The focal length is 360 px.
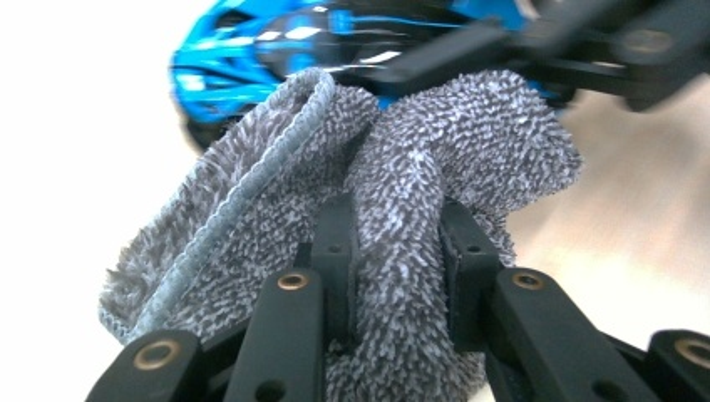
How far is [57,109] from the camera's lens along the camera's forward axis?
0.135 m

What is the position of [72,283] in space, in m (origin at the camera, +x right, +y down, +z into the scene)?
(-0.089, 0.026, 0.113)

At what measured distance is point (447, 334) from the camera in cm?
6.8

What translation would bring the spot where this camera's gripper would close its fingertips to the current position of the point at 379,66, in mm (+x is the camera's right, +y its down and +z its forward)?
(-2, -53, 8)

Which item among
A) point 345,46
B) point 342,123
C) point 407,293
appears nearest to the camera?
point 407,293

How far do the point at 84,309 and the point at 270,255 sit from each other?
0.074m

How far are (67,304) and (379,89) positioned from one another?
0.382 feet

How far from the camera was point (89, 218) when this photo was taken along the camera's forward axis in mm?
121

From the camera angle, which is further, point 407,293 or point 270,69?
point 270,69

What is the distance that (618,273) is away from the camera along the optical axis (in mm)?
140

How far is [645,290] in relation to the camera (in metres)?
0.138

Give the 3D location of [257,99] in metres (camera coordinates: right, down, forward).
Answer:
(-0.033, -0.034, 0.120)

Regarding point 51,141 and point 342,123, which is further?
point 51,141

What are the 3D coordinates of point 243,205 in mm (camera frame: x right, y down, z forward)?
(-24, 1, 77)

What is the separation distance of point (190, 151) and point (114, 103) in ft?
0.120

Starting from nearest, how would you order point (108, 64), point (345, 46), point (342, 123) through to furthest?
1. point (342, 123)
2. point (345, 46)
3. point (108, 64)

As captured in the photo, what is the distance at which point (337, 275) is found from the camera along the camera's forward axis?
6.5cm

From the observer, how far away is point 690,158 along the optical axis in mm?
167

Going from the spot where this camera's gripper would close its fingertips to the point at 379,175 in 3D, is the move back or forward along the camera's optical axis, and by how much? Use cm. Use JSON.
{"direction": "back", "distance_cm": 3.7}

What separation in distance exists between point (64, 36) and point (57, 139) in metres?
0.049

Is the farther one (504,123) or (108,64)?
(108,64)

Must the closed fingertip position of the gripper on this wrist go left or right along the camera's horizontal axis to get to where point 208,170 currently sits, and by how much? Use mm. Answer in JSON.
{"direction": "left", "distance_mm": 43}

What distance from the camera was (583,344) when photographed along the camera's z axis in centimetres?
5.1

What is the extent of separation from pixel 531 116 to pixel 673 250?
0.117 m

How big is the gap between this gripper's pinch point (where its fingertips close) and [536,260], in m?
0.065

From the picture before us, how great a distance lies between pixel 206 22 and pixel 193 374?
12.8 cm

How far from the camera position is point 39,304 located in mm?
110
